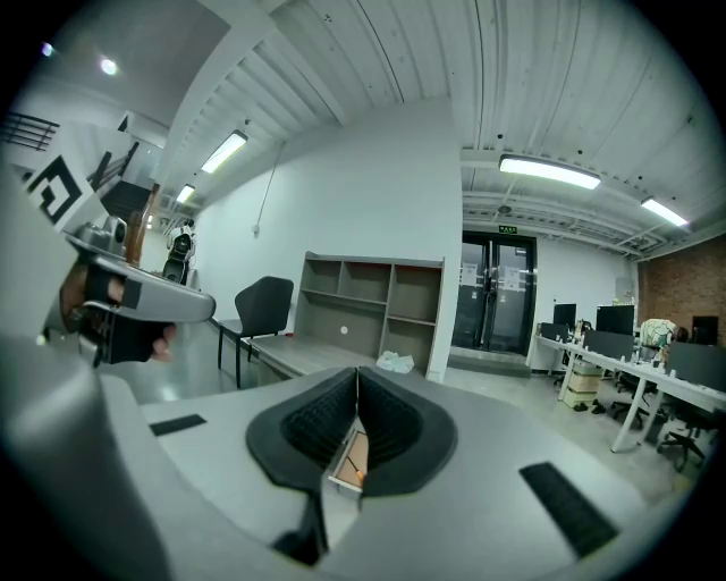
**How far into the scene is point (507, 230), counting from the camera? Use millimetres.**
2231 mm

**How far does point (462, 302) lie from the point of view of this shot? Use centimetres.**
309.2 cm

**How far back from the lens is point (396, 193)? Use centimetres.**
104.0 cm

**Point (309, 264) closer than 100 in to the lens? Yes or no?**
Yes

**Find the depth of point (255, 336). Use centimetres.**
109.9 cm

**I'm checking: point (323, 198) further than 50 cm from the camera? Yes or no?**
Yes

